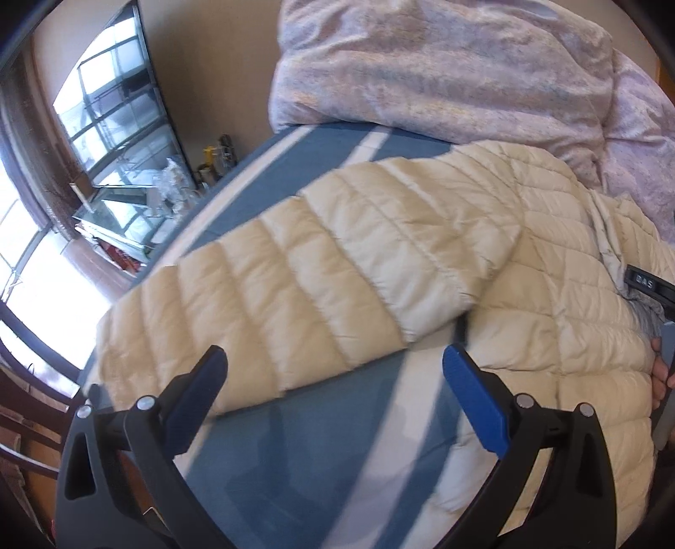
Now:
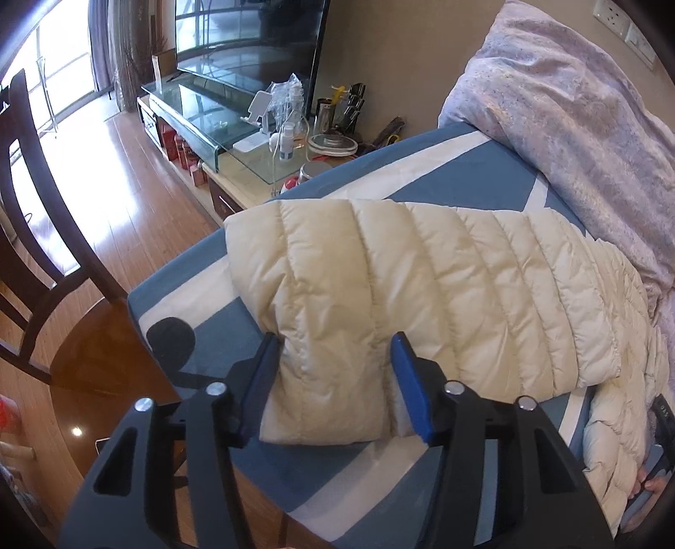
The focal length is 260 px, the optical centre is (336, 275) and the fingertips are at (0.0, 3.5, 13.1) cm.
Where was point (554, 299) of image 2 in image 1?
[325, 263]
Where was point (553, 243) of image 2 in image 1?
[328, 204]
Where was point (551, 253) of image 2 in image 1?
[324, 216]
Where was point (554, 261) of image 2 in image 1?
[330, 221]
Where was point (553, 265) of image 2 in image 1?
[332, 226]
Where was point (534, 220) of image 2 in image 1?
[309, 192]
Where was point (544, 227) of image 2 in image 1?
[317, 194]
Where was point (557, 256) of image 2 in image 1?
[334, 214]
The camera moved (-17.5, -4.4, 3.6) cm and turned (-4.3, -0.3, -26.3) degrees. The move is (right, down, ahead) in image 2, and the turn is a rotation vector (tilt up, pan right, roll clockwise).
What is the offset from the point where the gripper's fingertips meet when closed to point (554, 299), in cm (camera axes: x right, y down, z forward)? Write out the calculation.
In image 1: (325, 263)
Lens distortion: too large to triangulate
Depth ~ 15.5 cm
Right of the camera ~ 17.8 cm
Down from the camera ~ 1.9 cm
From the fingertips = (right, down, depth) - fingertips = (17.8, 1.9, 15.5) - (0.0, 3.5, 13.1) = (17.8, -1.6, 2.4) cm
Between the fingers? no
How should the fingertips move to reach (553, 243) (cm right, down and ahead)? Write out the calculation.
In image 1: (328, 204)
Lens distortion: too large to triangulate
Depth ~ 17.7 cm
Right of the camera ~ 20.2 cm
Down from the camera ~ -3.0 cm
From the fingertips = (right, down, depth) - fingertips = (20.2, -3.0, 17.7) - (0.0, 3.5, 13.1) = (20.2, -6.5, 4.6) cm
Between the fingers? no
